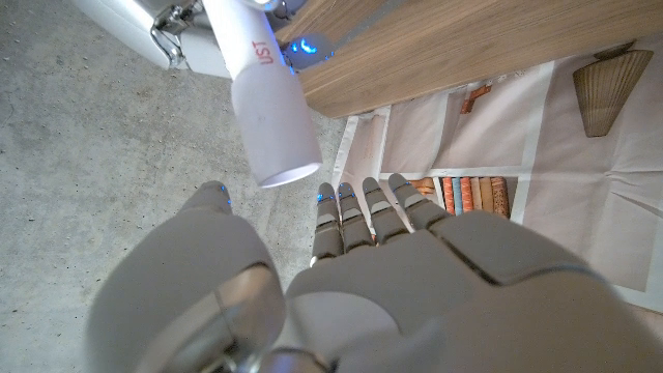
1. What distance is the point at (359, 119) from the camera at?
842 millimeters
2. Calculate the distance from the point at (359, 119) to the pipe at (264, 94).
783 millimeters
3. Say the depth of the pipe at (264, 94).
101 millimeters
4. Say the depth of the point at (223, 102).
711 millimeters
5. Roughly how far is the point at (429, 77) from the point at (56, 360) in the actual scene?
1075 millimeters
